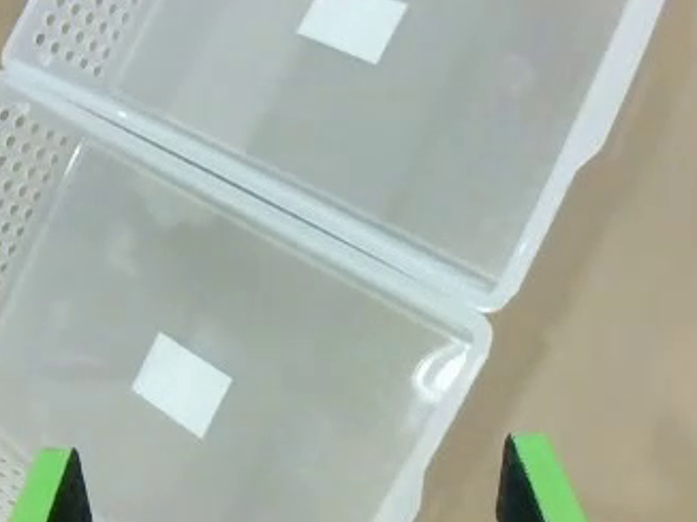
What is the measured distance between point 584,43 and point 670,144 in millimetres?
61

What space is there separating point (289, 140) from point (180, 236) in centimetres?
7.7

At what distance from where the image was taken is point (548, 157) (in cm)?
33.9

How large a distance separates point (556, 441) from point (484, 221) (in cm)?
10.2

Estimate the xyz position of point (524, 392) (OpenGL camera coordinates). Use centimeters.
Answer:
(7.7, -5.7, -33.1)

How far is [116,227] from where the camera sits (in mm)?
414

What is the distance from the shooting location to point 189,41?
0.416 m

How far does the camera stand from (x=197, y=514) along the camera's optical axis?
0.372 m

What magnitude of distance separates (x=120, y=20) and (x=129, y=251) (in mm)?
134

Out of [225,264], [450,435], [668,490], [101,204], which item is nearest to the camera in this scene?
[668,490]

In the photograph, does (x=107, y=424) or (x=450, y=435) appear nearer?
(x=450, y=435)

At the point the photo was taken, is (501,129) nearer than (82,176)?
Yes

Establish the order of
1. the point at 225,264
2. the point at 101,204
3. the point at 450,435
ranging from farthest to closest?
1. the point at 101,204
2. the point at 225,264
3. the point at 450,435

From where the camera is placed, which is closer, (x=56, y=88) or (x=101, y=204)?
(x=56, y=88)

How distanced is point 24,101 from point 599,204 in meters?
0.296

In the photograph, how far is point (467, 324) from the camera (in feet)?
0.906

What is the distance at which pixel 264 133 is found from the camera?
39.1 cm

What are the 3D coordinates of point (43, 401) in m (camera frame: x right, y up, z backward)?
(-0.172, -0.081, -0.415)

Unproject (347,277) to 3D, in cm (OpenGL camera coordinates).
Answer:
(0.0, -0.8, -36.4)

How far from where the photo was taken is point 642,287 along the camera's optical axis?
0.321 m

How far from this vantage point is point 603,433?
0.317 m

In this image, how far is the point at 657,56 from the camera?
33.1 centimetres

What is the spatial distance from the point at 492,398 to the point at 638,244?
0.093 m
